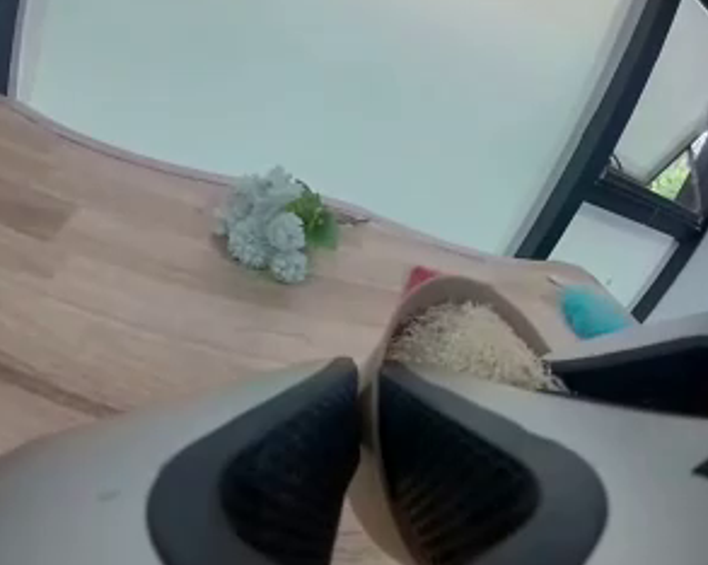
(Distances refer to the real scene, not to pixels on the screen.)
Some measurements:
how far away is the spot at x=42, y=167 from the spot at x=547, y=129
Answer: 1.16m
If you measured from the camera, would the spot at x=274, y=264 or the spot at x=634, y=6 be closer?
Answer: the spot at x=274, y=264
Less than 0.31m from the camera: is that where the spot at x=184, y=18 is?
Answer: no
Can you tell me whether the spot at x=426, y=105 or the spot at x=42, y=167 is closer to the camera?
Answer: the spot at x=42, y=167
Judging by depth only, is the spot at x=547, y=129 nearer to the viewer than the spot at x=665, y=293?
Answer: yes
